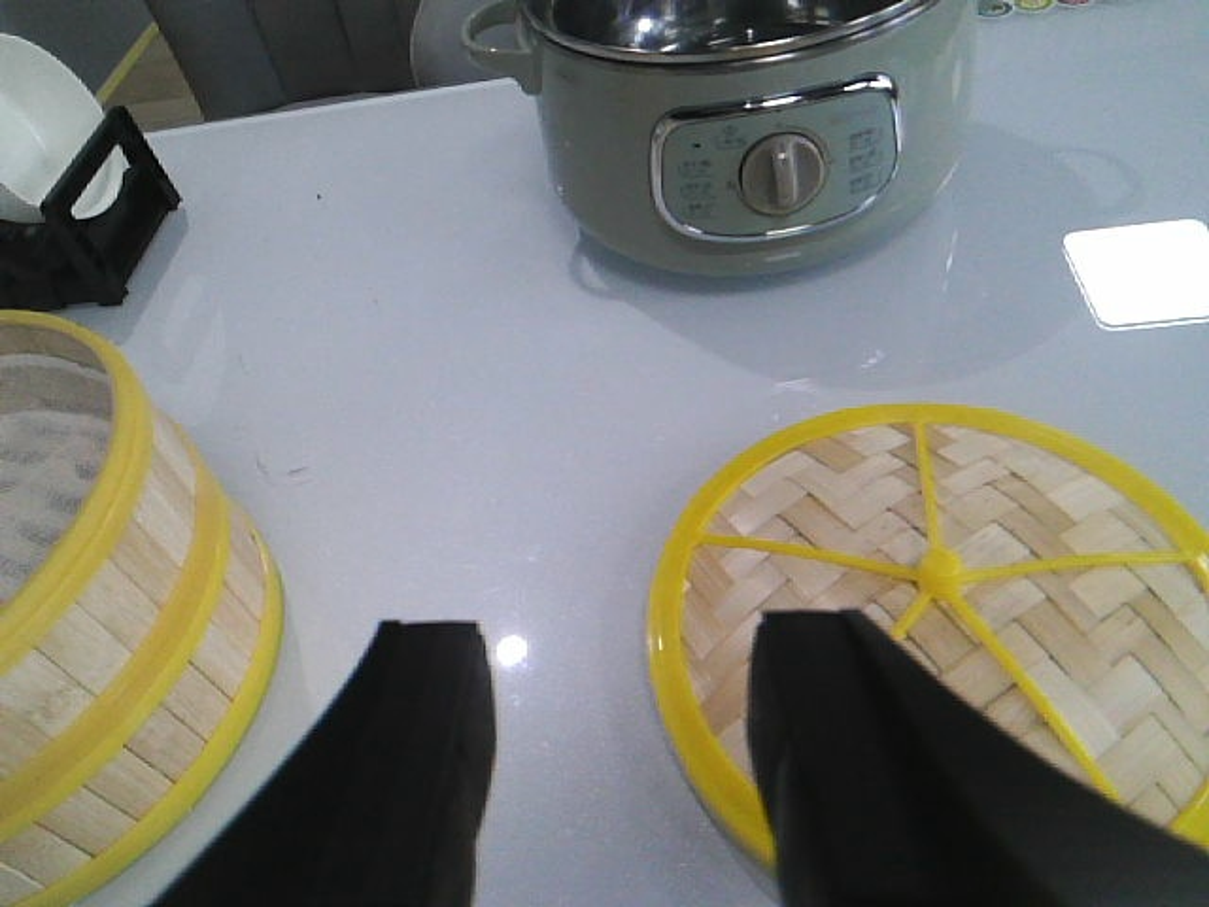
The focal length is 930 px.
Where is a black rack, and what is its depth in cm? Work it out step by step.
Position in the image: (61, 263)
Edge pixels: (48, 193), (129, 275)
Size in pixels = sqrt((129 - 48)^2 + (275 - 193)^2) = 115 px
Physical size: about 7.6 cm
Depth = focal length * physical size / size in pixels = 930 * 7.6 / 115 = 61.5 cm
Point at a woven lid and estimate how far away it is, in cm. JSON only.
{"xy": [1026, 565], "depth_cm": 34.5}
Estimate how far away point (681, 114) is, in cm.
44.1
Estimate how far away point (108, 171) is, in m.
0.633
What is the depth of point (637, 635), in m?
0.394
